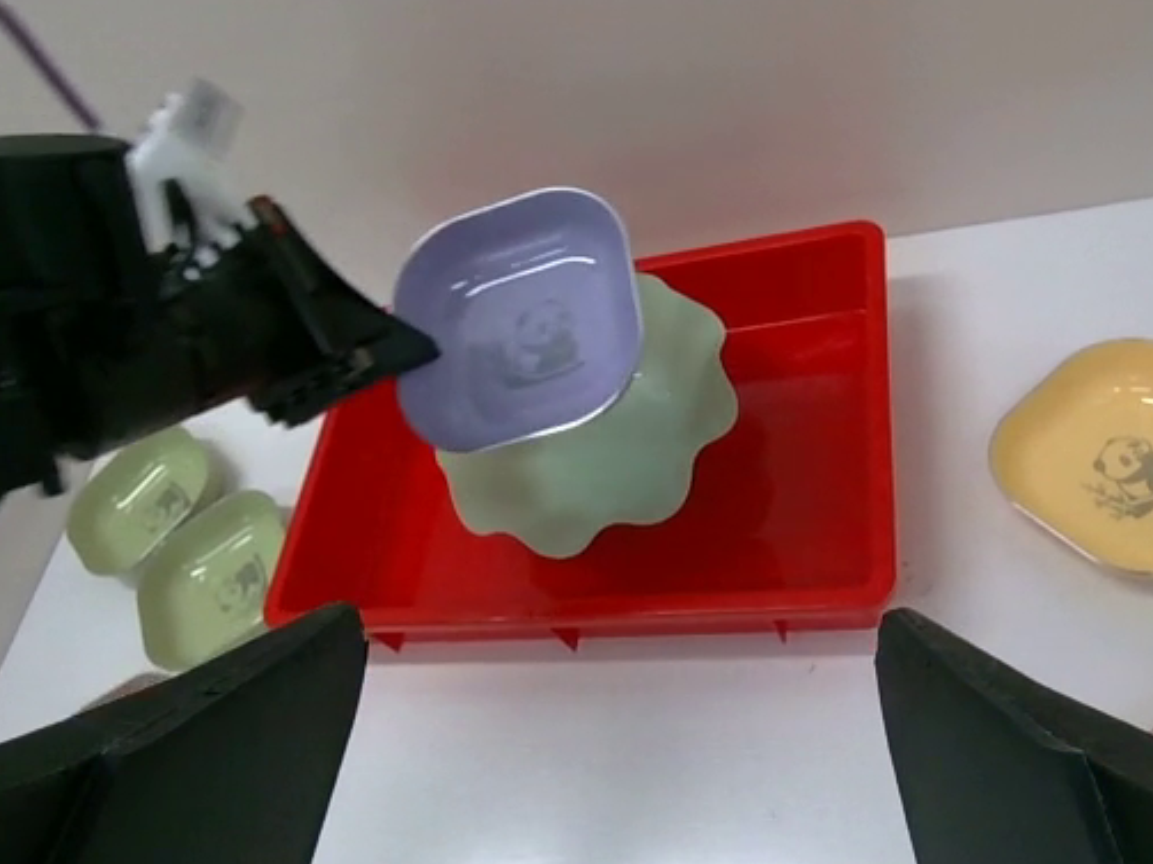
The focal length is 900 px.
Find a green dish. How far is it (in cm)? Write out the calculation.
Pixel: (154, 484)
Edge pixels: (78, 555), (199, 443)
Size in pixels = √((199 − 78)² + (555 − 443)²) = 165 px
True size ≈ 14.7 cm
Distance from the camera = focal length × true size / size in pixels = 900 × 14.7 / 165 = 80.2 cm
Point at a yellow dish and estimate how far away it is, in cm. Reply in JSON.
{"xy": [1142, 454], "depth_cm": 55.3}
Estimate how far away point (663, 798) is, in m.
0.552
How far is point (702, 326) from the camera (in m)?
0.639
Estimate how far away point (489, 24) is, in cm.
58.3
